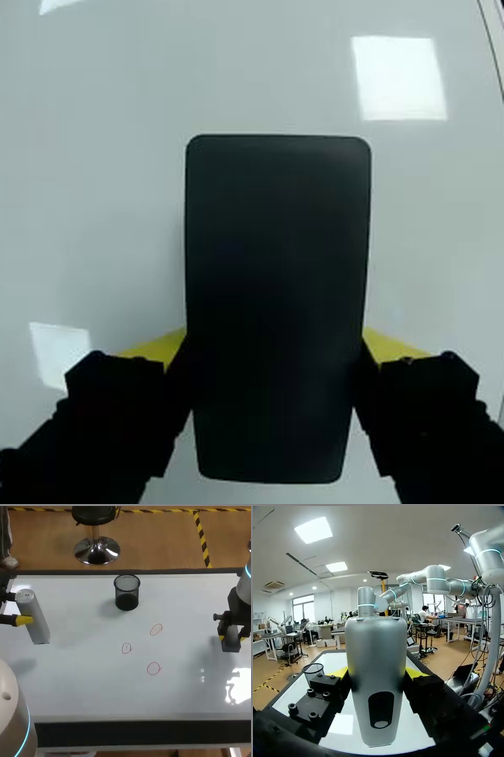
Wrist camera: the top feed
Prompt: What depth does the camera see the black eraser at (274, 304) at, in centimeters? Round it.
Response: 9 cm

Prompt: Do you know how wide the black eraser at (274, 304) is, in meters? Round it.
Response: 0.05 m

